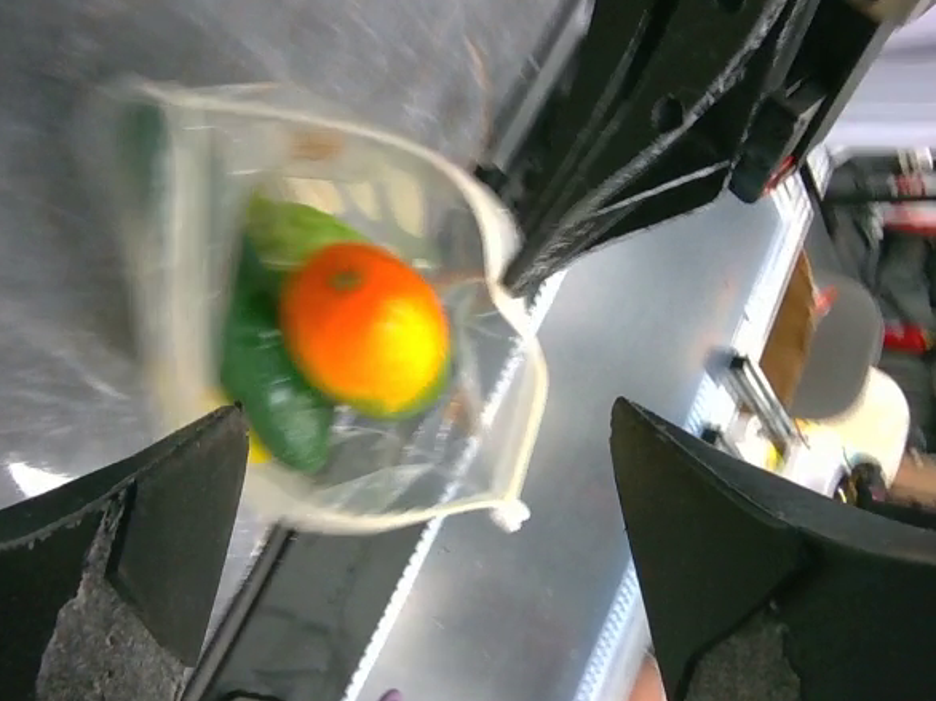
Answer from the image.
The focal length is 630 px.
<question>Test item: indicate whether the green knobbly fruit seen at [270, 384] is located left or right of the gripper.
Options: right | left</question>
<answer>left</answer>
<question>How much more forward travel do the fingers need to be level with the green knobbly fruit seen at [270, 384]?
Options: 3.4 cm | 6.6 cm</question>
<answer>6.6 cm</answer>
